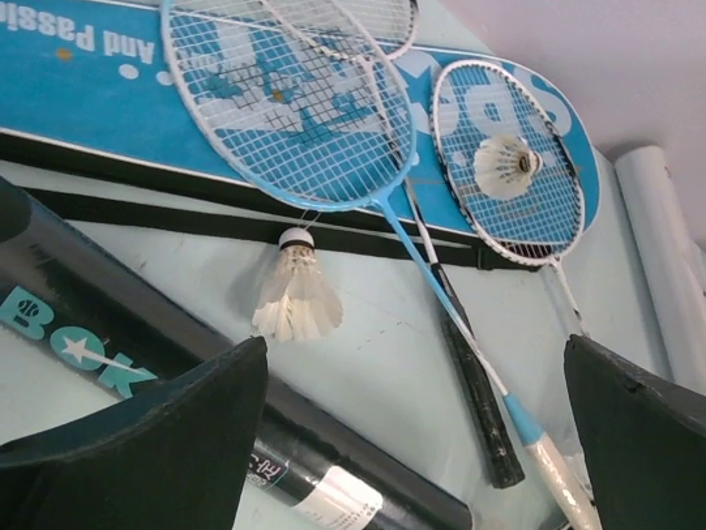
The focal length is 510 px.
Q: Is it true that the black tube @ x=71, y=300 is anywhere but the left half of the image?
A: No
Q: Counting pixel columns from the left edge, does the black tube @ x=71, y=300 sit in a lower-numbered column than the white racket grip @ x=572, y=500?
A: Yes
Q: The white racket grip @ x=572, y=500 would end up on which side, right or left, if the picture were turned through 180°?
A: Left
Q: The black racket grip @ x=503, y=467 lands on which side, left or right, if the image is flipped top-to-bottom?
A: Right
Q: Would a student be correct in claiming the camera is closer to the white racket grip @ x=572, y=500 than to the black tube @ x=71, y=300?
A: No
